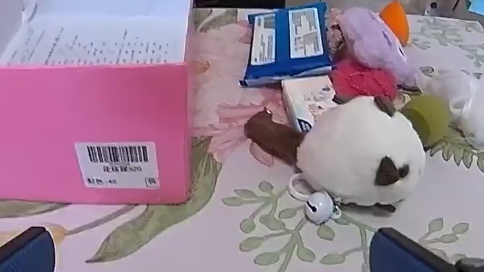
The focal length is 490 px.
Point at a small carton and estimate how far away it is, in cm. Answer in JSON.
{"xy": [308, 103], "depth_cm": 38.8}
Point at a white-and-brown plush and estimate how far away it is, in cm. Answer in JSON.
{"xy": [360, 152], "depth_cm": 28.5}
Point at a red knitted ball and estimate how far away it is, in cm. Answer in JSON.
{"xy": [364, 80], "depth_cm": 39.0}
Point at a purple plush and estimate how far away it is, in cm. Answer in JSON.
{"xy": [374, 40], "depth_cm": 38.3}
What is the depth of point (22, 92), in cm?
26.9
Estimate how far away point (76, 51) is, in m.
0.487
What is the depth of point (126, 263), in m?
0.288
